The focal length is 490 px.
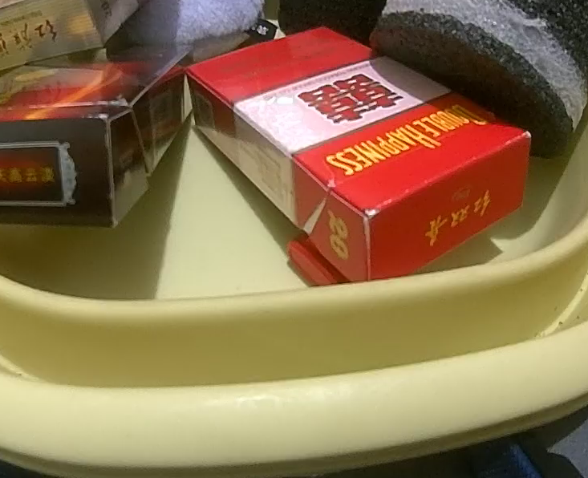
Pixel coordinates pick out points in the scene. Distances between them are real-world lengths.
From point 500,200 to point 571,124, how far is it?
3.0 cm

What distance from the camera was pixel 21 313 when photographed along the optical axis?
3.37 inches

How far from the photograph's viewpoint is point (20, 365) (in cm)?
9.1

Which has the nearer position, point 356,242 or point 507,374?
point 507,374

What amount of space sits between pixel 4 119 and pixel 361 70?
3.87 inches

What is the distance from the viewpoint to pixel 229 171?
5.85 inches

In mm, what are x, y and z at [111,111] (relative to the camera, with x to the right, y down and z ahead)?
(-35, -25, 88)

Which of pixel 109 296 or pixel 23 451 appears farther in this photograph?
pixel 109 296

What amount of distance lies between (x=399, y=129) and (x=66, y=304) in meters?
0.085

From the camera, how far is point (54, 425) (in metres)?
0.067

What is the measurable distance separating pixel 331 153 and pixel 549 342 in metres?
0.061

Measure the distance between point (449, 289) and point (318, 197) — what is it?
3.4 cm

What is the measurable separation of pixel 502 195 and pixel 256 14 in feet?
0.368

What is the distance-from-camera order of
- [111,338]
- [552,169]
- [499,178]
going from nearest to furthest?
[111,338]
[499,178]
[552,169]

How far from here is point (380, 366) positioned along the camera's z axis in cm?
9.7

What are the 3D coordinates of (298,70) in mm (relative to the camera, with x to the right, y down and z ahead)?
(2, -50, 138)

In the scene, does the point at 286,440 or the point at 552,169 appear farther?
the point at 552,169

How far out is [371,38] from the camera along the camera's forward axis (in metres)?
0.138

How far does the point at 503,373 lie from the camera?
0.245 feet

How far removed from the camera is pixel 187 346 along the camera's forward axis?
0.089 meters

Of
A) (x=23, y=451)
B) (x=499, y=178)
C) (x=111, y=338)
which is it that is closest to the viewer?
(x=23, y=451)

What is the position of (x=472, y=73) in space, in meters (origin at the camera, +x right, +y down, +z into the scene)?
(0.047, -0.043, 0.115)

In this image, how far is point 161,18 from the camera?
0.156 metres
